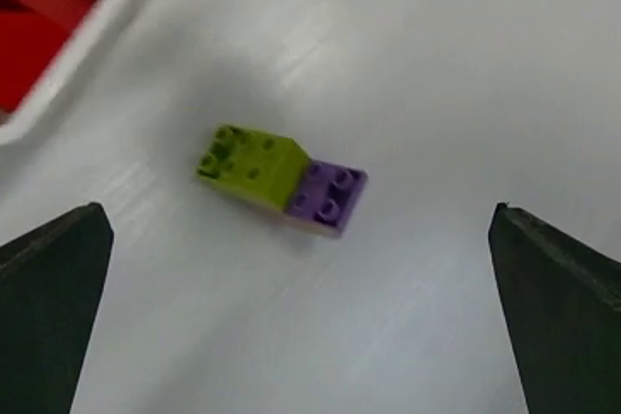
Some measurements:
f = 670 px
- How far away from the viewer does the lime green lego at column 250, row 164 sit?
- 32.3 cm from the camera.
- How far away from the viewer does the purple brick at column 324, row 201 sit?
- 31.3 cm from the camera.
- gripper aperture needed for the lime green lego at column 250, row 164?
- Around 3.4 cm, I'd say.
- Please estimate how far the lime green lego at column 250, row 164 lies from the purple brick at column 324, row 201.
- It's about 4.0 cm.
